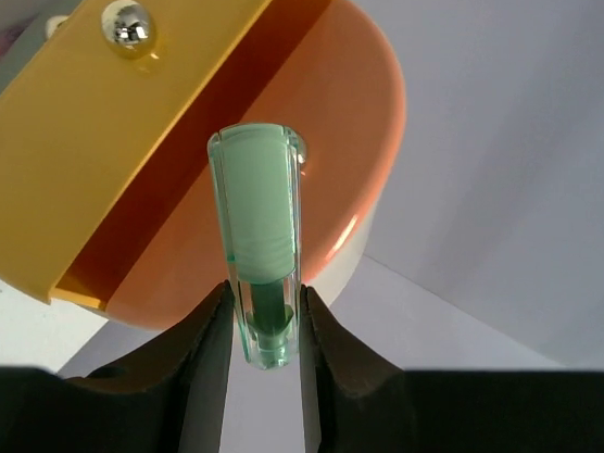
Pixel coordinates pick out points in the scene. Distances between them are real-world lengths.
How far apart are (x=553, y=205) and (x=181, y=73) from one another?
1.494 feet

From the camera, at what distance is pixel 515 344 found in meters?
0.655

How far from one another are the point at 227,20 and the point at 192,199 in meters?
0.082

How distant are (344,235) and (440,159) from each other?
1.189 ft

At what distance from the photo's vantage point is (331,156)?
0.695 ft

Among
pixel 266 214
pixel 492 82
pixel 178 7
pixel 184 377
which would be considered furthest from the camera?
pixel 492 82

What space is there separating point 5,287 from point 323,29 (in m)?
0.340

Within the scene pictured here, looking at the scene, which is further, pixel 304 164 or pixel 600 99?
pixel 600 99

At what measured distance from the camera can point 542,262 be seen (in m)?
0.547

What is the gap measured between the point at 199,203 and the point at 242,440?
418 mm

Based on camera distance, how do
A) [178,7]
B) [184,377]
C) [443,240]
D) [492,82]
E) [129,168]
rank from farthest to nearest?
[443,240] → [492,82] → [178,7] → [129,168] → [184,377]

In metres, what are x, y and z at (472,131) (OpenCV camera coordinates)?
(0.187, -0.104, 0.480)

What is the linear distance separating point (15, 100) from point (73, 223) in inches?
2.60

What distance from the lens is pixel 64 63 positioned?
0.183m

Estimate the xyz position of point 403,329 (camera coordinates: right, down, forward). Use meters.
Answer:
(0.153, 0.156, 0.643)

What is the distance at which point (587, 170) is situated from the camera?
442 millimetres

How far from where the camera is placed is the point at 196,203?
0.680 feet

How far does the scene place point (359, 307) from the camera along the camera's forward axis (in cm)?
65.3

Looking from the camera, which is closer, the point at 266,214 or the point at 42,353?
the point at 266,214

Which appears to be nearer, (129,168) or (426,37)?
(129,168)

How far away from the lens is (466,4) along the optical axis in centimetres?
40.0

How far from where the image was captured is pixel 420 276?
2.231 feet

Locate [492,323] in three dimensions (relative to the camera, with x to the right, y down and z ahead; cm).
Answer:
(29.5, 15.0, 66.3)
